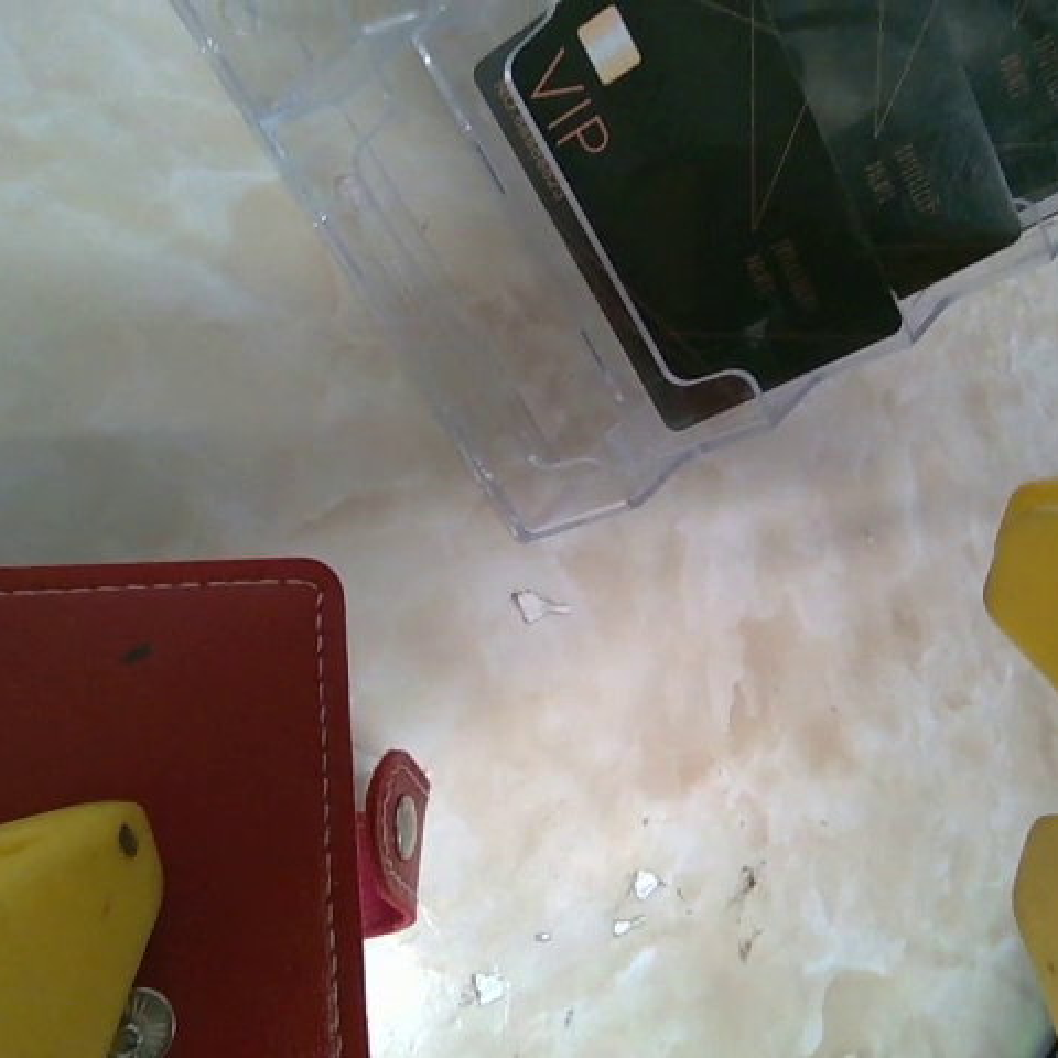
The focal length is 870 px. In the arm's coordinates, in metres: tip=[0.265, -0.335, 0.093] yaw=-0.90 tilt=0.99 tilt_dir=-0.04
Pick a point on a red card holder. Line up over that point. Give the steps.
Red card holder: pixel (111, 728)
Spot straight below the gripper: (366, 823)
Error right in the picture ≈ -0.034 m
Error up in the picture ≈ 0.013 m
Picture right, in the arm's axes = (cos(yaw), sin(yaw)) = (cos(-0.90), sin(-0.90)) = (0.622, -0.783)
Picture up, in the arm's axes = (-sin(yaw), cos(yaw)) = (0.783, 0.622)
Move = error right * picture right + error up * picture up = -0.034 * (0.622, -0.783) + 0.013 * (0.783, 0.622) = (-0.011, 0.035) m
Goal = tip + move = (0.265, -0.335) + (-0.011, 0.035) = (0.254, -0.300) m
Length of the move = sqrt((-0.011)^2 + 0.035^2) = 0.037 m
Already lined up (within 0.02 m)? 0.037 >= 0.02, so no
